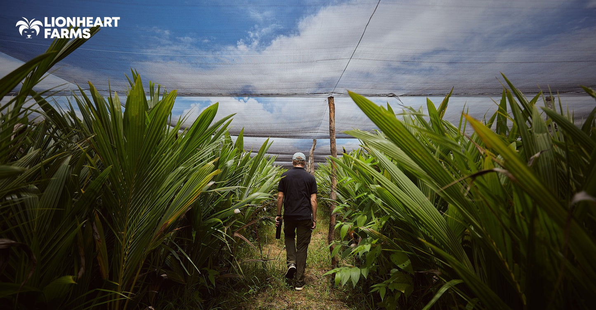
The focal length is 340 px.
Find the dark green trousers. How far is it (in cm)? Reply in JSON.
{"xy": [297, 245], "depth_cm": 444.2}
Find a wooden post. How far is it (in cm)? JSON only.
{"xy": [333, 181], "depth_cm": 492.8}
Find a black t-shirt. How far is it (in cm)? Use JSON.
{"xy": [297, 193], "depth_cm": 447.2}
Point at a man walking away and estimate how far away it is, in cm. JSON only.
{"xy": [297, 216], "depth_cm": 441.9}
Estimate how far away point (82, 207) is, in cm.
198.1
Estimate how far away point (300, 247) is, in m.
4.406
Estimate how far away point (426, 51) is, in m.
5.622
